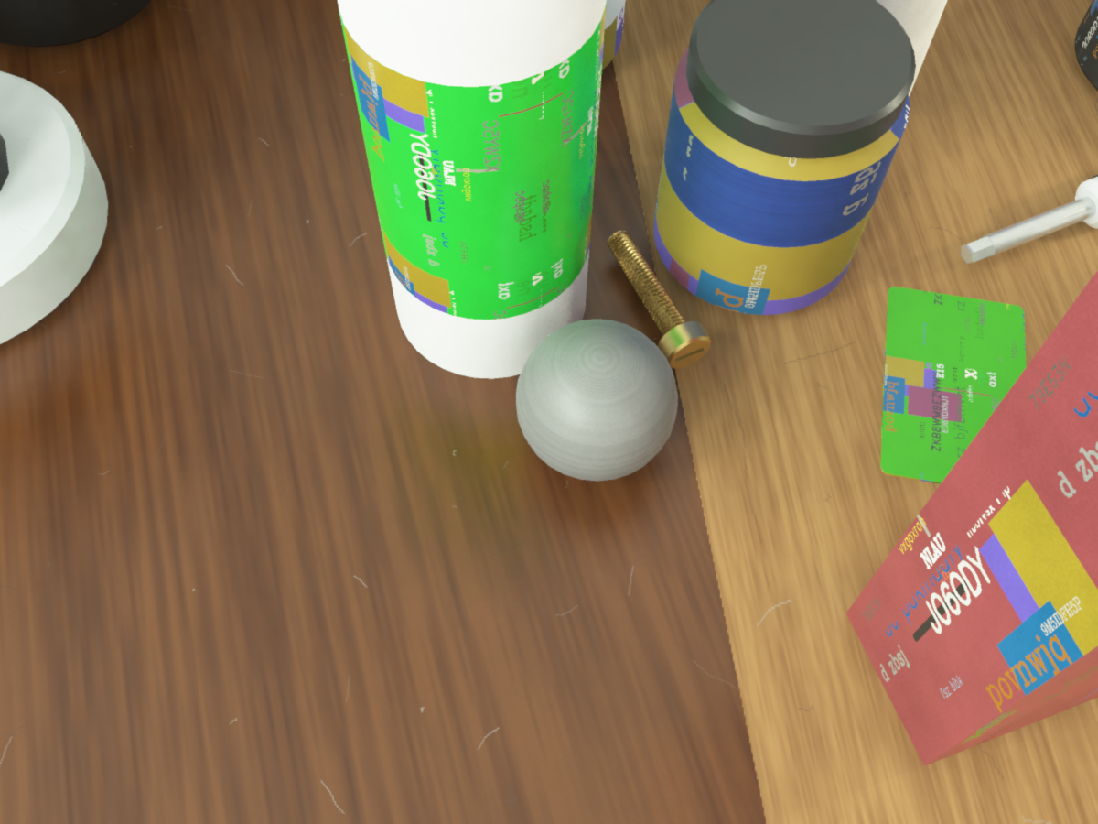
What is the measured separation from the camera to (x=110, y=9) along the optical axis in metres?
0.504

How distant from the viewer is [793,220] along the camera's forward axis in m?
0.382

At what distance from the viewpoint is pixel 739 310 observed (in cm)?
43.2

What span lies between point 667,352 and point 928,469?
0.344 feet

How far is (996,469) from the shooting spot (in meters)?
0.262

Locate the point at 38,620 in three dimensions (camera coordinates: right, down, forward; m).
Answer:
(-0.174, 0.071, 0.375)

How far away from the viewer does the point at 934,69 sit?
1.668ft

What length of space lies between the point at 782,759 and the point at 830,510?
0.092m

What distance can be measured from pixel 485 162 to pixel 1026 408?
16.2cm

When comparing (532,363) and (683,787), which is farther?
(532,363)

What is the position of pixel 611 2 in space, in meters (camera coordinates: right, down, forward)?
(0.027, -0.174, 0.468)

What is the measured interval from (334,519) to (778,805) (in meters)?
0.178

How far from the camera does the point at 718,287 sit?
424 millimetres

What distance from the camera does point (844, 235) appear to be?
401 mm

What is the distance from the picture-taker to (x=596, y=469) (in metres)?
0.372

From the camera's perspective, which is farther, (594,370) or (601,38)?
(594,370)

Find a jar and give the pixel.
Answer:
(779,147)

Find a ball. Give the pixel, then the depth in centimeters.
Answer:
[597, 399], 35.9 centimeters

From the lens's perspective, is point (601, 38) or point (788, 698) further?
point (788, 698)
